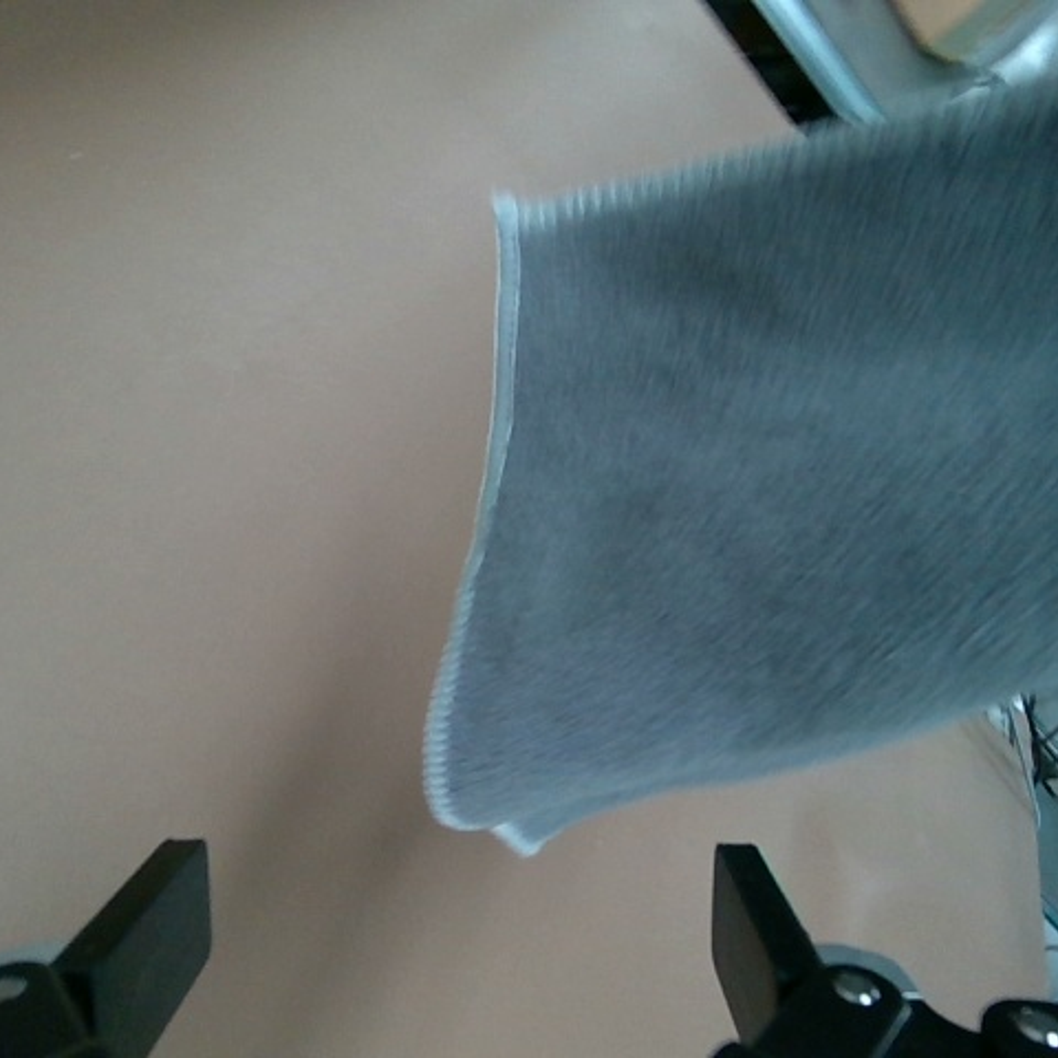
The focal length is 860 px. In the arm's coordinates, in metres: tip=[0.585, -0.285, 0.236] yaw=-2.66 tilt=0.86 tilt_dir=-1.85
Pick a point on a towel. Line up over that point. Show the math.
Towel: pixel (851, 450)
Going straight down, the gripper lands at: (107, 934)
Gap right in the picture: about 0.075 m
Gap up in the picture: about 0.096 m
Picture right, in the arm's axes = (cos(yaw), sin(yaw)) = (cos(-2.66), sin(-2.66)) = (-0.886, -0.463)
Picture up, in the arm's axes = (-sin(yaw), cos(yaw)) = (0.463, -0.886)
Move = gap right * picture right + gap up * picture up = 0.075 * (-0.886, -0.463) + 0.096 * (0.463, -0.886) = (-0.022, -0.120) m
Goal = tip + move = (0.585, -0.285) + (-0.022, -0.120) = (0.563, -0.405) m
Distance to move = sqrt((-0.022)^2 + (-0.120)^2) = 0.122 m
Lined up before the move (within 0.02 m)? 0.122 >= 0.02, so no
